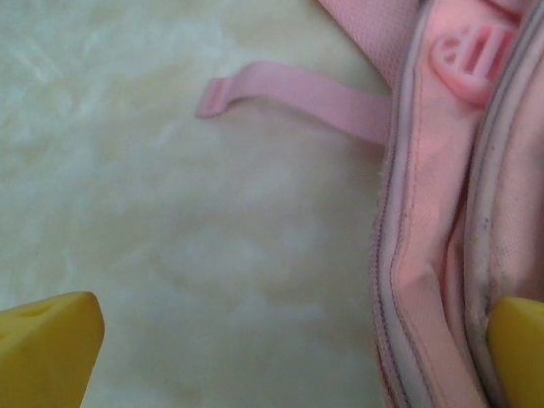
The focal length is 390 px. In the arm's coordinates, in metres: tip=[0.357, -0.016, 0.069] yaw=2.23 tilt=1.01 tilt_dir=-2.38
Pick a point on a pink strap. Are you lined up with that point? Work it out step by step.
Pink strap: pixel (298, 103)
Going straight down, the gripper lands at: (316, 349)
Error right in the picture ≈ -0.005 m
Error up in the picture ≈ 0.114 m
Picture right, in the arm's axes = (cos(yaw), sin(yaw)) = (cos(2.23), sin(2.23)) = (-0.612, 0.790)
Picture up, in the arm's axes = (-sin(yaw), cos(yaw)) = (-0.790, -0.612)
Move = error right × picture right + error up × picture up = -0.005 × (-0.612, 0.790) + 0.114 × (-0.790, -0.612) = (-0.087, -0.074) m
New position = tip + move = (0.357, -0.016) + (-0.087, -0.074) = (0.270, -0.090) m
Length of the move = √((-0.087)² + (-0.074)²) = 0.114 m
Lined up (within 0.02 m)? 0.114 ≥ 0.02, so no
